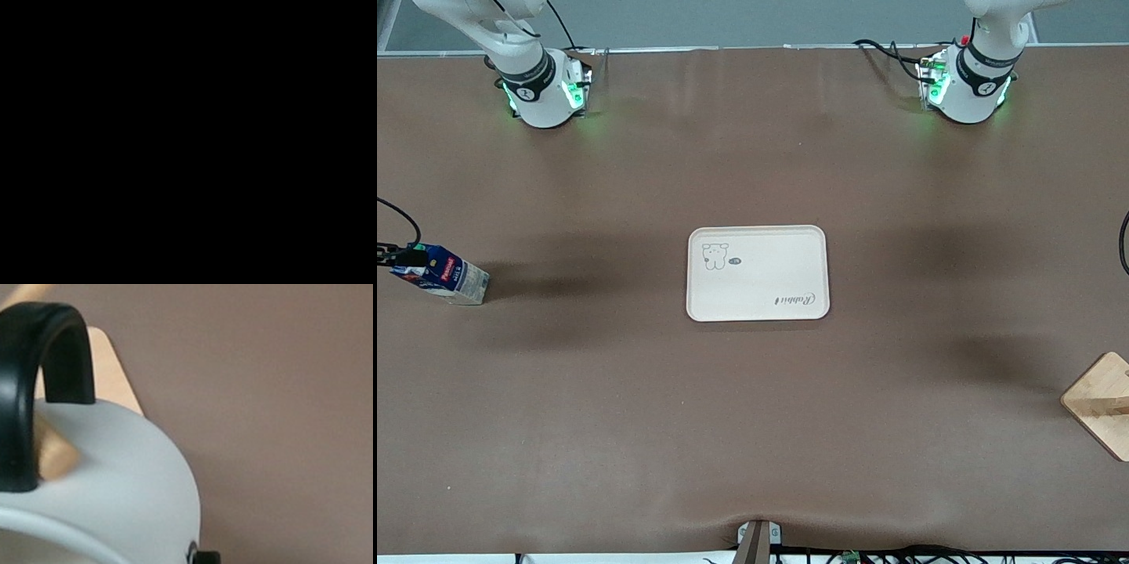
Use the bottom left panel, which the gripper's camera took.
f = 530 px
Q: what depth is the point at (235,493) at
I need it in millimeters. No need to be exact.
A: The distance from the camera to the point at (235,493) is 459mm.
Q: Find the distance between the point at (302,530) and the point at (235,493). I need it in millimeters. No need to be exact.
A: Taking depth into account, the point at (302,530) and the point at (235,493) are 66mm apart.
Q: Has the point at (323,529) got more than 1000mm of space between it and the camera? Return a boolean.
A: False
Q: Find the distance between the point at (213,388) and the camera. I need it in millimeters. No need to be exact.
A: The z-distance from the camera to the point at (213,388) is 475mm.
Q: Determine whether the point at (174,436) is located at a distance greater than 270mm from the camera. Return a boolean.
A: True
Q: Report the depth value at the point at (90,324). I need it in millimeters. No need to be exact.
A: The distance between the lens and the point at (90,324) is 482mm.
